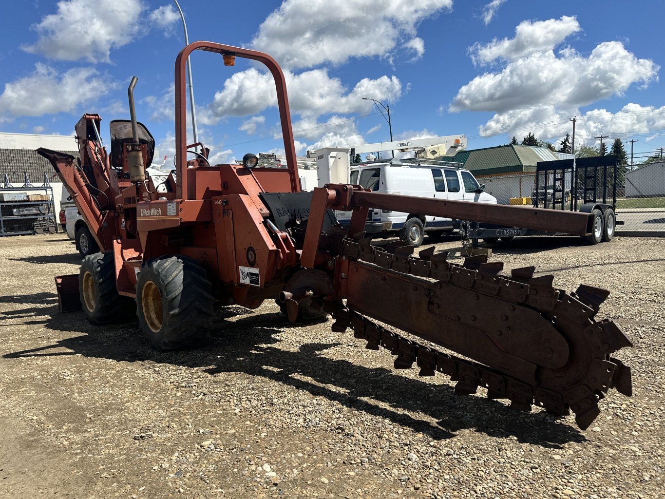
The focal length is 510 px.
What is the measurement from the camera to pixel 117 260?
6.87 metres

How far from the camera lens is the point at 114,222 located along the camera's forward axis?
28.1ft

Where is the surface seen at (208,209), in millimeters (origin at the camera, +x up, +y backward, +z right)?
(434, -5554, -1352)

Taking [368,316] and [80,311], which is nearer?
[368,316]

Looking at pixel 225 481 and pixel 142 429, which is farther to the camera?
pixel 142 429

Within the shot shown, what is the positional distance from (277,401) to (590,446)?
7.26 feet

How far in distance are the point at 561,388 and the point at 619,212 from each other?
73.4ft

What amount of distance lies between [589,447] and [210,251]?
4.09 meters

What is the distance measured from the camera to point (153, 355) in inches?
215

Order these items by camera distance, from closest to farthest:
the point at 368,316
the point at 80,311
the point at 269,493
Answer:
1. the point at 269,493
2. the point at 368,316
3. the point at 80,311

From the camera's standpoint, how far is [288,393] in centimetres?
418

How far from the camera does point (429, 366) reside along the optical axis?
157 inches

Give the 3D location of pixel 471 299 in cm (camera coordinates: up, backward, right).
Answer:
(-37, -370, 101)

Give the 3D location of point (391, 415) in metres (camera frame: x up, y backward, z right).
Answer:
(-1.20, -3.68, 0.43)

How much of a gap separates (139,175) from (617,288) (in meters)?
6.94

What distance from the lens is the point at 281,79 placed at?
623cm

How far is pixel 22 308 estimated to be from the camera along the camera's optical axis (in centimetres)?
861

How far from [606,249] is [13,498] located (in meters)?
12.4

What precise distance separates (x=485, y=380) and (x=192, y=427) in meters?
2.14

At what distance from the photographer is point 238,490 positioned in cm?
284

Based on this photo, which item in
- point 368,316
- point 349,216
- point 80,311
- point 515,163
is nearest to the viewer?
point 368,316

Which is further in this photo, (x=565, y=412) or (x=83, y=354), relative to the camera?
(x=83, y=354)

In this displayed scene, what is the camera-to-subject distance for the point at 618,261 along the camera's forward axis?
391 inches
